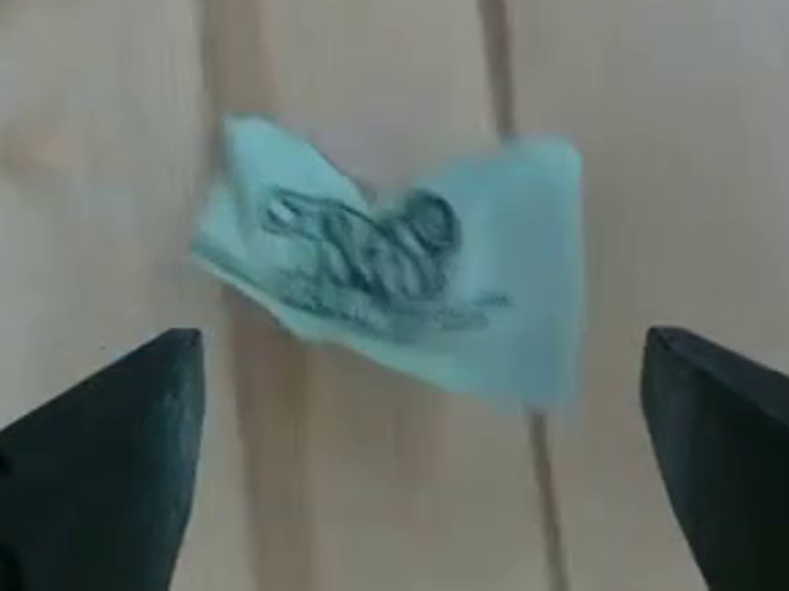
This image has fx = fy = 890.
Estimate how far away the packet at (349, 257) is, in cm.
13.1
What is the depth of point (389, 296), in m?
0.124
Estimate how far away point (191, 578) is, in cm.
13.4
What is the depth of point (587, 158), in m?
0.124
